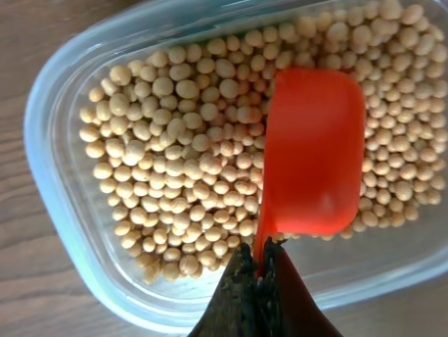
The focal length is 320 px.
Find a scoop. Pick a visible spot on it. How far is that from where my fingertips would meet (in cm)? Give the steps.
Where the fingertips would meet: pixel (248, 276), depth ~ 9.5 cm
Scoop: pixel (316, 117), depth ~ 10.4 cm
Forward = object depth - fingertip depth = 10.4 - 9.5 = 0.9 cm
Right of the fingertips ~ 2.2 cm
Down from the fingertips ~ -4.9 cm
Straight-line distance = sqrt(forward**2 + right**2 + down**2) = sqrt(0.9**2 + 2.2**2 + (-4.9)**2) = 5.4 cm
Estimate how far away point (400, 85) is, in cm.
12.2
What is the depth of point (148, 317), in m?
0.12
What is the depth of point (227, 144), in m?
0.12
